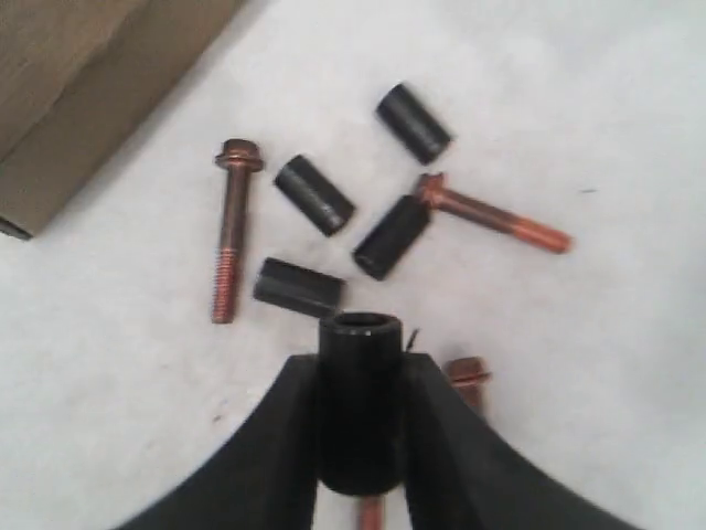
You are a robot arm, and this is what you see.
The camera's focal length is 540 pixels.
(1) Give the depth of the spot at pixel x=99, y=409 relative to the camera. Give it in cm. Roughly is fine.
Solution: 23 cm
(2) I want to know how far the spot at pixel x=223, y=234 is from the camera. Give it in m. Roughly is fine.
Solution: 0.24 m
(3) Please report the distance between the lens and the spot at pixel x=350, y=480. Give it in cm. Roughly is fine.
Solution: 10 cm
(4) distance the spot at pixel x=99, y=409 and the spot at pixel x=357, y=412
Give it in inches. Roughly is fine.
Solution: 7 in
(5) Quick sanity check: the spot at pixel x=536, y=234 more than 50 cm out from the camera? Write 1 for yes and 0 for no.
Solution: 0
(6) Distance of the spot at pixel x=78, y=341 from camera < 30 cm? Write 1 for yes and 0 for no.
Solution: 1
